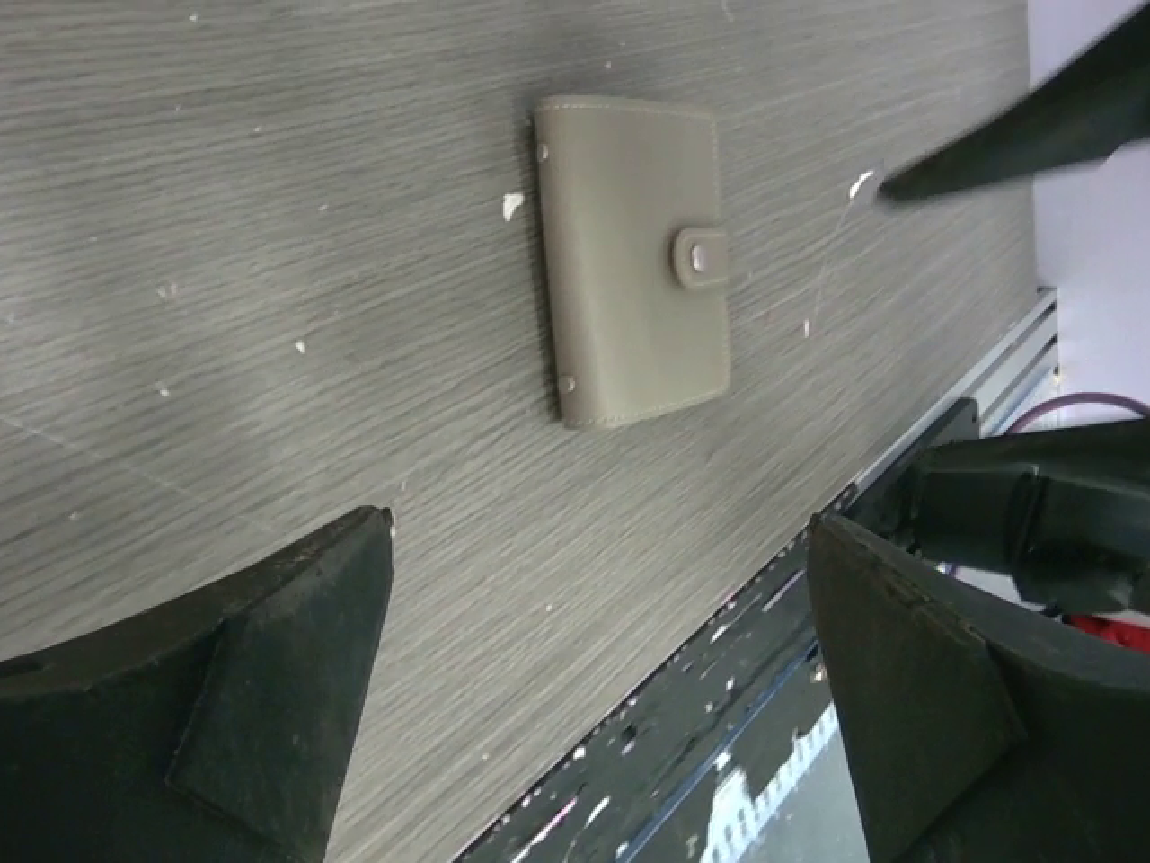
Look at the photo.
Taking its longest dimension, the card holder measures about 10.3 centimetres.
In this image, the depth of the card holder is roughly 25.7 centimetres.
